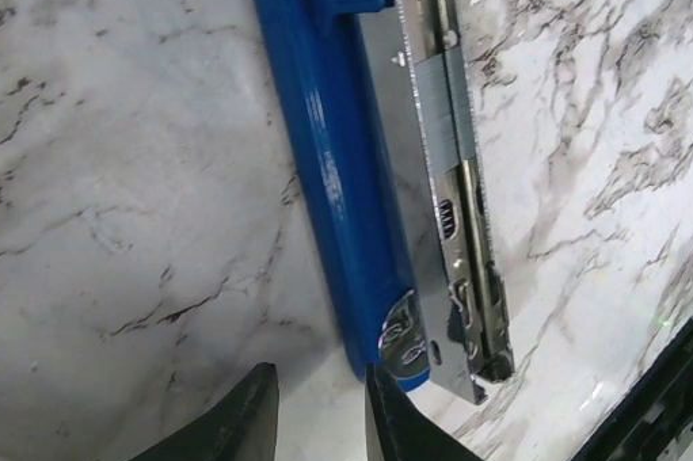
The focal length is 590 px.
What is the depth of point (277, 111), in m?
0.130
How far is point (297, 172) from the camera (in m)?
0.138
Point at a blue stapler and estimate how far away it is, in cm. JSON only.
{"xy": [361, 23], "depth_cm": 11.9}
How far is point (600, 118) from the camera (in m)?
0.199
